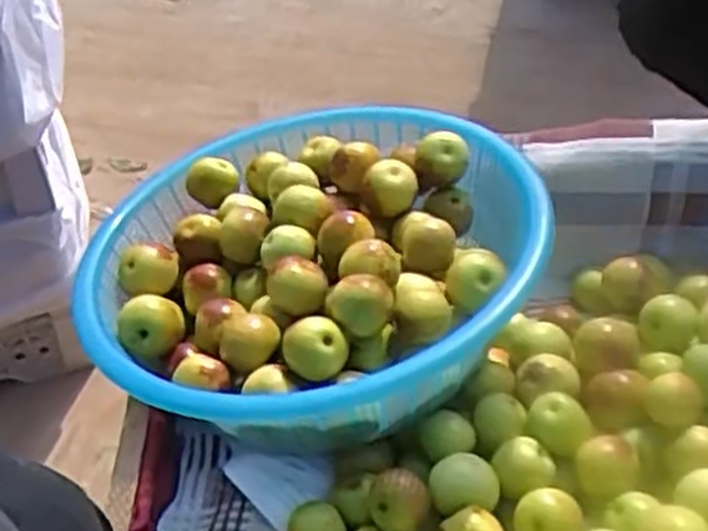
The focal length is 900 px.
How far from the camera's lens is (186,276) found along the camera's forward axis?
0.555 meters

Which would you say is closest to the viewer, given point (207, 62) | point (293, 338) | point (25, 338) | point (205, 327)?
point (293, 338)

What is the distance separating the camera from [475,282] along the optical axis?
0.493m

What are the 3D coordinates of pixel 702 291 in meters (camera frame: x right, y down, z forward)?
(0.224, 0.016, 0.589)

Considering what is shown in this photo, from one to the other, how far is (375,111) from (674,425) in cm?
27.5

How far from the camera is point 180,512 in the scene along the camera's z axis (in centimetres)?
51.0

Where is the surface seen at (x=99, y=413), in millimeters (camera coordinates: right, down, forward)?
(-277, 161, 962)

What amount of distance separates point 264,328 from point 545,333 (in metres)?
0.175

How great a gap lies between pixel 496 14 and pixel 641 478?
3.727 ft

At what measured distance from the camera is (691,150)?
594 mm

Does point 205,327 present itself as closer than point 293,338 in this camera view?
No

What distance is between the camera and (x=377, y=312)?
477 millimetres

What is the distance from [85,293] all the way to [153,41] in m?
1.004

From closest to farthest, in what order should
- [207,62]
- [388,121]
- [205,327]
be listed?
1. [205,327]
2. [388,121]
3. [207,62]

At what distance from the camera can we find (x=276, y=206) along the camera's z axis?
1.846 ft

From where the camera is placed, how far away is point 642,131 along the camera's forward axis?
0.611m

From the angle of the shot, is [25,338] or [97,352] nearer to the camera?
[97,352]

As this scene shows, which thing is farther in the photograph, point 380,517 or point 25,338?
point 25,338

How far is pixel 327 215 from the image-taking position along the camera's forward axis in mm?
532

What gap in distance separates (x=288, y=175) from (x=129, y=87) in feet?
2.907

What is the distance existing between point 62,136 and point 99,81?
34.3 centimetres

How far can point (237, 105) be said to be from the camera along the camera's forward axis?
128.1cm

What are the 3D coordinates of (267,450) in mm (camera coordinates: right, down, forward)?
(-50, 106, 514)
